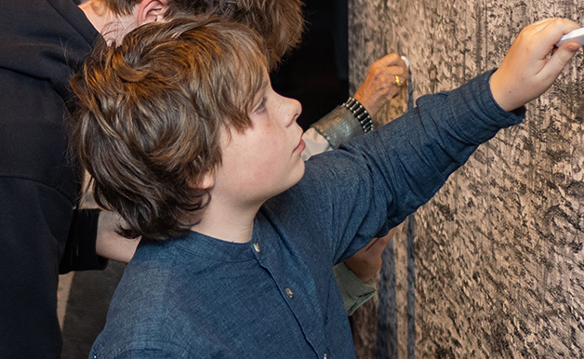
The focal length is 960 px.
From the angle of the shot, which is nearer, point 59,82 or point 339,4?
point 59,82

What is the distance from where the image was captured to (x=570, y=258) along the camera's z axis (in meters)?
1.09

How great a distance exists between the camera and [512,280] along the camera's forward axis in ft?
4.25

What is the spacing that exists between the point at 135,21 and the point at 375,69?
0.59m

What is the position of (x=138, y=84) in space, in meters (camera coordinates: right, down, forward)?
(-0.18, -0.11, 1.11)

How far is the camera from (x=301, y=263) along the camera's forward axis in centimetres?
120

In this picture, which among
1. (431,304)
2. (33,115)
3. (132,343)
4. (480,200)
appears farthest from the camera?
(431,304)

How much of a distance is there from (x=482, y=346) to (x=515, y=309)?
0.18 m

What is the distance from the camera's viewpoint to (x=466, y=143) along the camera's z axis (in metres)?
1.20

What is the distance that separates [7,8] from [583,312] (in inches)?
33.3

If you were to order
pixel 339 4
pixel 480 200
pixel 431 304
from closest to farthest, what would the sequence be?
1. pixel 480 200
2. pixel 431 304
3. pixel 339 4

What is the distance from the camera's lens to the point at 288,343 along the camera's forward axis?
1.13 m

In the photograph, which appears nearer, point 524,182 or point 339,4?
point 524,182

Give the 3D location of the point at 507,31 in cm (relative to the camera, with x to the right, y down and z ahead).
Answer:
(29, -20, 129)

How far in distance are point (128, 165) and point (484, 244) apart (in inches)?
22.9

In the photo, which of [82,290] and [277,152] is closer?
[277,152]

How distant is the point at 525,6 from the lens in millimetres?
1213

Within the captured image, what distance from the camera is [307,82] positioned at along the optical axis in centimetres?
756

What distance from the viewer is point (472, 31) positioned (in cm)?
144

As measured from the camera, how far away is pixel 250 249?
1150 mm

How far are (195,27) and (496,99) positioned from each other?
37 centimetres

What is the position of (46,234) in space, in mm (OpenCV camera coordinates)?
(-315, 71, 1230)

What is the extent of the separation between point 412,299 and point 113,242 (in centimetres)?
66
